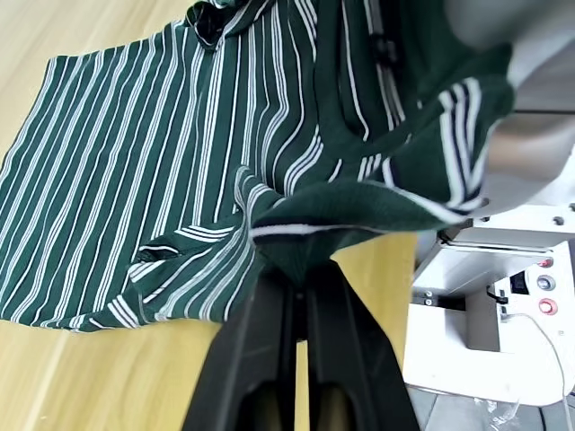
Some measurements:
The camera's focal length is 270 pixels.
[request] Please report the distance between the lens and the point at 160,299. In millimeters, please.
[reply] I'd estimate 196 millimeters.
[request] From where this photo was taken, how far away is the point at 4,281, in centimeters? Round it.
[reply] Looks like 24 centimeters.
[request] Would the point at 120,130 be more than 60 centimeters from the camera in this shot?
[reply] no
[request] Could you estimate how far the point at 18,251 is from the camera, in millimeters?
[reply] Estimated at 250 millimeters.
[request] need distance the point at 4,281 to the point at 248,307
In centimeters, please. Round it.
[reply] It comes to 31 centimeters.
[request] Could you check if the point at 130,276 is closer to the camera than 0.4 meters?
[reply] yes
